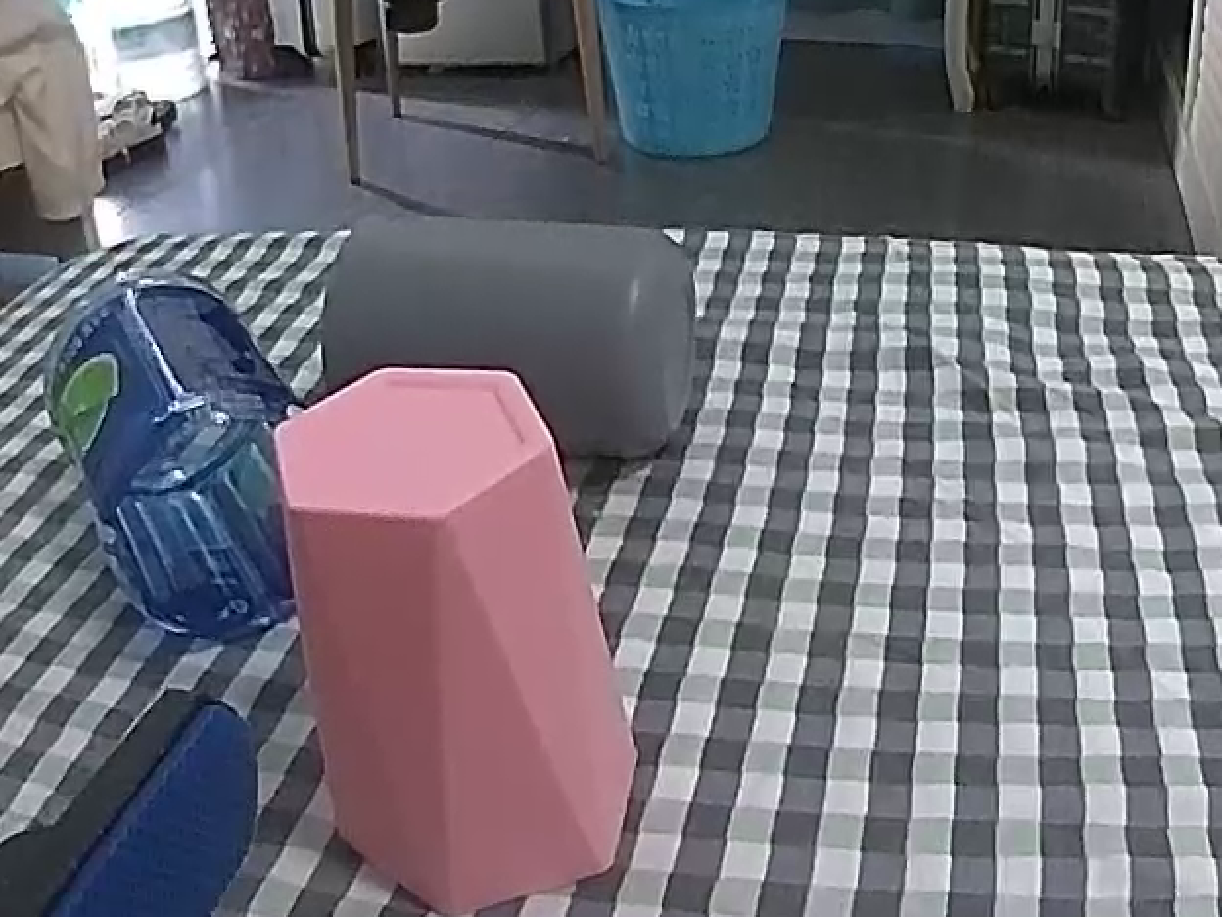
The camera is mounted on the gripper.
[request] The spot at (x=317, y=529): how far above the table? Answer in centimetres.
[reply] It's 8.9 cm up.
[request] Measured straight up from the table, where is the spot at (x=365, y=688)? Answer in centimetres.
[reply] Its height is 5.7 cm.
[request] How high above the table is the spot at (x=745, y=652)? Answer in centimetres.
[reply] It's 0.0 cm up.
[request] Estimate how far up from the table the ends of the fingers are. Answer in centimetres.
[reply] The tips are 11.0 cm up.
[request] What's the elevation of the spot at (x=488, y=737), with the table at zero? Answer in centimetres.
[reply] Its height is 4.6 cm.
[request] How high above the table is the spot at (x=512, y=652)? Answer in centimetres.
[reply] It's 6.3 cm up.
